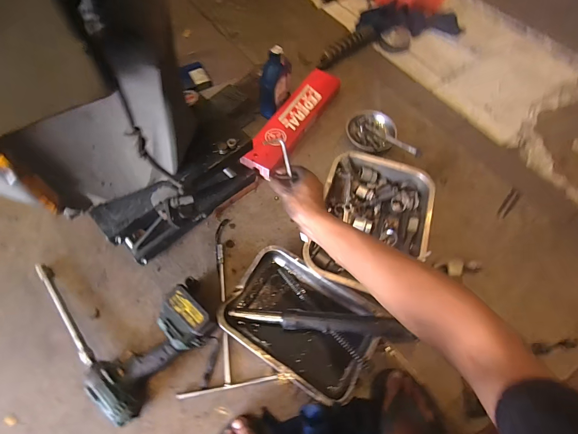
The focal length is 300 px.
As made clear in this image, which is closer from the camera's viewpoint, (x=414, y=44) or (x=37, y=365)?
(x=37, y=365)

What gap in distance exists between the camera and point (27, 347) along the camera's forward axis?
654 mm

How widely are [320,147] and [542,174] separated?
69.5 centimetres

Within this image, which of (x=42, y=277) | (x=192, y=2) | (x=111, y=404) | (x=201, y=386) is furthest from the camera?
(x=192, y=2)

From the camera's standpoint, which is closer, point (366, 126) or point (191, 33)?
point (366, 126)

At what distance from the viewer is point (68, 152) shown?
1.693 ft

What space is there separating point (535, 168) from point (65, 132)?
1.228 m

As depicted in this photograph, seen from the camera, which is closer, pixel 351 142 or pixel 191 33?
pixel 351 142

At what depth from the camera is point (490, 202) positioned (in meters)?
0.865

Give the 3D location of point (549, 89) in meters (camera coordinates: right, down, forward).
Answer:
(1.000, -0.488, 1.168)

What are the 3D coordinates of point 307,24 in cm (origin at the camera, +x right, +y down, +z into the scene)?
(7.8, -80.0, 126.5)

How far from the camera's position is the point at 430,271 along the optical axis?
0.325 meters

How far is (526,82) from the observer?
119.1 cm

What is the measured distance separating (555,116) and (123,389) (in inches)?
60.25

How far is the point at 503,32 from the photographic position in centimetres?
139.0

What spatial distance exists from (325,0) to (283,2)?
0.654 ft

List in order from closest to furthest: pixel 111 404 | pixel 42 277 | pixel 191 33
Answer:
pixel 111 404, pixel 42 277, pixel 191 33

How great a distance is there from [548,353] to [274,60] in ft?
3.030

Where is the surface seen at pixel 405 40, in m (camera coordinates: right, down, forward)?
(0.468, -0.711, 1.226)

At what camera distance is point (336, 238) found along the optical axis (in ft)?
1.350

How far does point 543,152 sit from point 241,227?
99.2cm

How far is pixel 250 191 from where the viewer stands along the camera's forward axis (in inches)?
32.62

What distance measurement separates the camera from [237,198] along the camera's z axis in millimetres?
821
